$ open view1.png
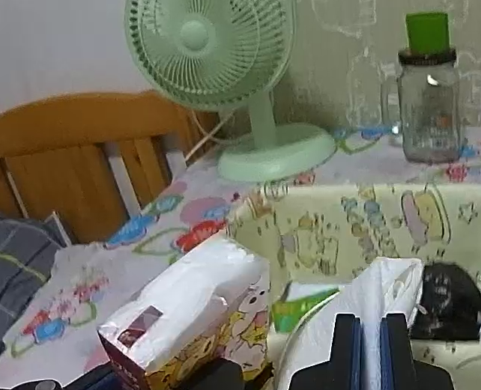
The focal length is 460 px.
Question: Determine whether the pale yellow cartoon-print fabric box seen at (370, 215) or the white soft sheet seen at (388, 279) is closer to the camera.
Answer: white soft sheet

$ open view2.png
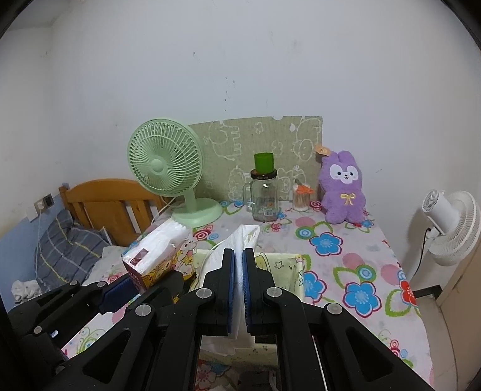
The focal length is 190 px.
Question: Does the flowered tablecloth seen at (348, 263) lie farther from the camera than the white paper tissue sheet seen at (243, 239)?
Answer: Yes.

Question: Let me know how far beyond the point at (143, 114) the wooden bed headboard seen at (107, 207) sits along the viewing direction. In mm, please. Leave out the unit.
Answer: 200

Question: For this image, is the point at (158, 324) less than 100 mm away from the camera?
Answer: Yes.

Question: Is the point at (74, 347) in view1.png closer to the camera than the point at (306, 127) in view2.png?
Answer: Yes.

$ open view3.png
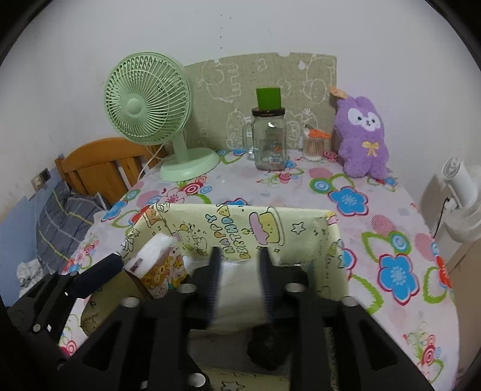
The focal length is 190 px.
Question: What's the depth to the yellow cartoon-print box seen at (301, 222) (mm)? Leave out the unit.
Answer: 162

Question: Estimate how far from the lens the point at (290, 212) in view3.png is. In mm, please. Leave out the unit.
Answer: 161

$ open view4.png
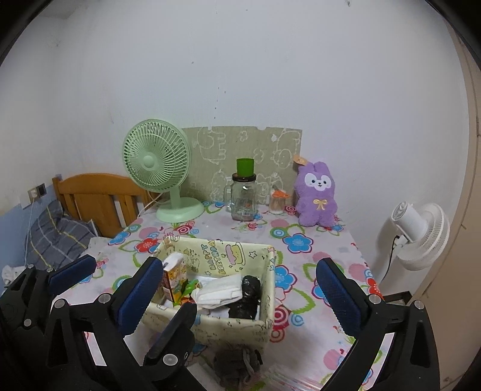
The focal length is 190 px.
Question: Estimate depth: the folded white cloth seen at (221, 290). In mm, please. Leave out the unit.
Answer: 245

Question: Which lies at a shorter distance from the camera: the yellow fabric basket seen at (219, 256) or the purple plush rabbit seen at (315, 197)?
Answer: yellow fabric basket

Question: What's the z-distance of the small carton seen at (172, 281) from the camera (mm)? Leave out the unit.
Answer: 245

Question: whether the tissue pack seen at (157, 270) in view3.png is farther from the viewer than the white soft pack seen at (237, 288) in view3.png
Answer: No.

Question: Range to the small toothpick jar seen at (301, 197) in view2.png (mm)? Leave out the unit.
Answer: 554

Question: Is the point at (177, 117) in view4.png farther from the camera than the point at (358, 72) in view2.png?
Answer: Yes.

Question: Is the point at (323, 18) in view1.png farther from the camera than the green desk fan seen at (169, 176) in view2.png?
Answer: Yes.

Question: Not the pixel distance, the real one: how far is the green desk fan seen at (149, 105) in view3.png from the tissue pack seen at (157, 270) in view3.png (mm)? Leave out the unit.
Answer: 304

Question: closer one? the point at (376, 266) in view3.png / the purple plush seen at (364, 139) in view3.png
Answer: point at (376, 266) in view3.png

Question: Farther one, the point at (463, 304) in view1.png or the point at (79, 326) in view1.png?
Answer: point at (79, 326) in view1.png

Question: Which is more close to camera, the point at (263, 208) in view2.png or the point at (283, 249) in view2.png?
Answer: point at (283, 249) in view2.png

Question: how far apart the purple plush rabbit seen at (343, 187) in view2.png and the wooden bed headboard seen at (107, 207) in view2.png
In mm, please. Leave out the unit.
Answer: 1027

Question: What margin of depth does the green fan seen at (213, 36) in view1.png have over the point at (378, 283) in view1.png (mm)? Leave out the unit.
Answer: 367

